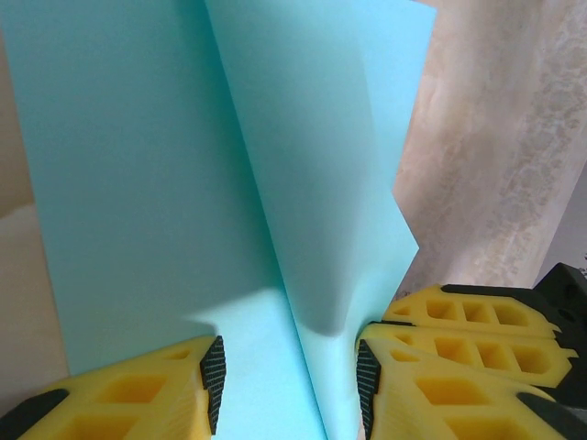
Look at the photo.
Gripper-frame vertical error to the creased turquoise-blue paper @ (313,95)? up 0.063 metres
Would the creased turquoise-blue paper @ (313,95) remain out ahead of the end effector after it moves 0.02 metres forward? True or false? false
